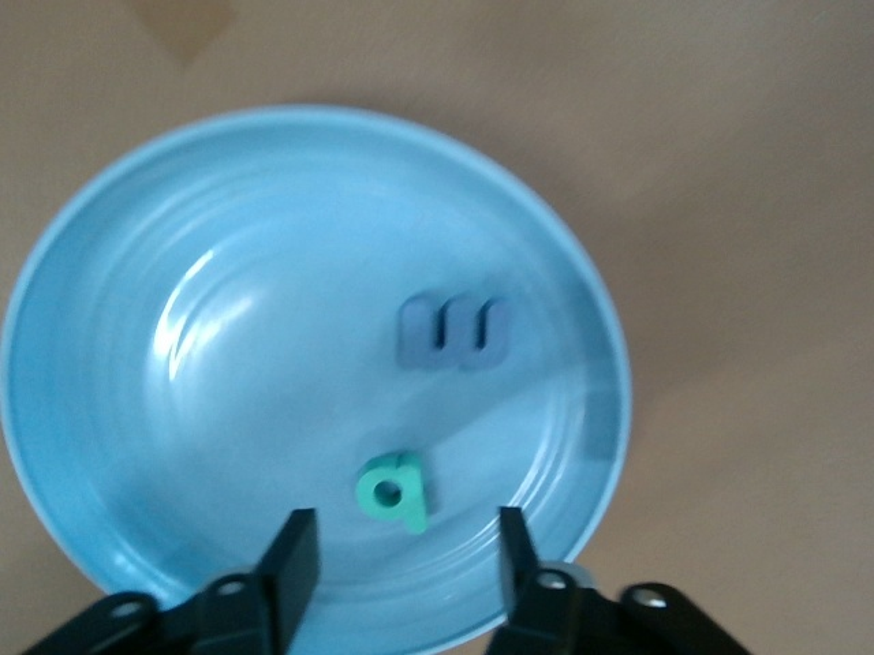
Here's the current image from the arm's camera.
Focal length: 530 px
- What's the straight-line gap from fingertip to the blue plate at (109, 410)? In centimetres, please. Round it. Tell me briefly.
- From the end effector fingertips to the blue plate at (109, 410) it is 11 centimetres.
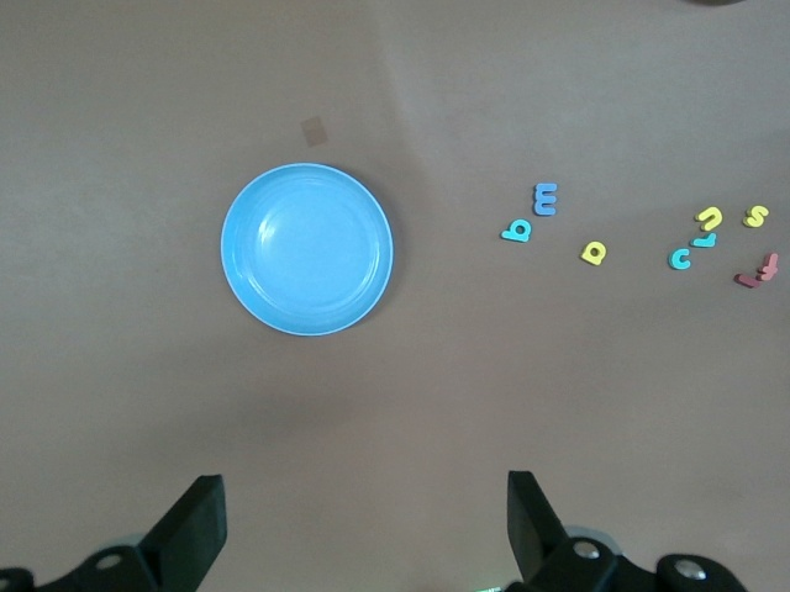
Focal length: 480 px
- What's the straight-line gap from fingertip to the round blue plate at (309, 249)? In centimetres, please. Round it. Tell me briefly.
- From the end effector fingertips to the round blue plate at (309, 249) it is 43 centimetres.
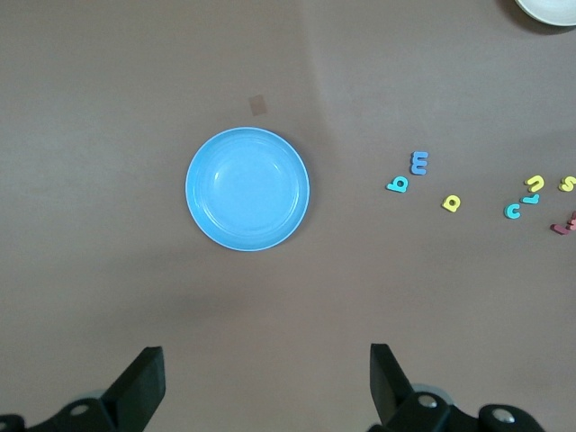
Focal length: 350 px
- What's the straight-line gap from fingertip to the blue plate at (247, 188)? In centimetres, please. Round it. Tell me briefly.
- From the end effector fingertips to the blue plate at (247, 188) it is 43 centimetres.
